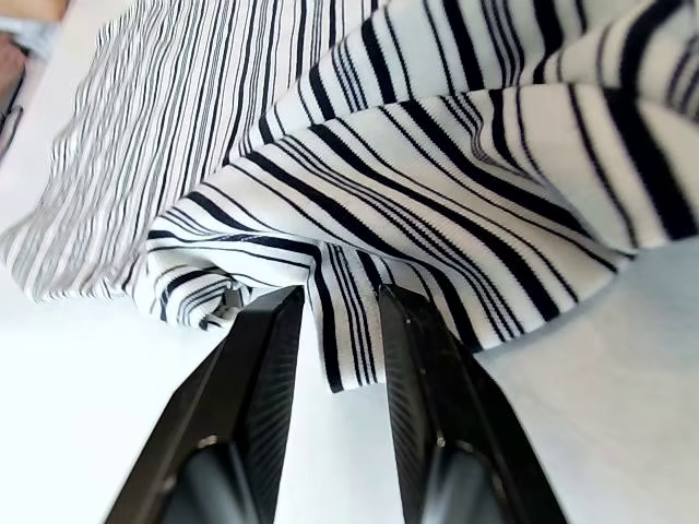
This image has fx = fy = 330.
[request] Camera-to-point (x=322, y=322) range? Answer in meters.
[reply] Approx. 0.108 m.
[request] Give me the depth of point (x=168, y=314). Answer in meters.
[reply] Approx. 0.130 m.
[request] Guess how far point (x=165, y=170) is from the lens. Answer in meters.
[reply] Approx. 0.199 m.
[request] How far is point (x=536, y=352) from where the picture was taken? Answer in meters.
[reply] Approx. 0.083 m.
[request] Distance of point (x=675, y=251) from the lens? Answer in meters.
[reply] Approx. 0.075 m.
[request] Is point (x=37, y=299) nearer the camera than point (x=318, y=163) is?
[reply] No.
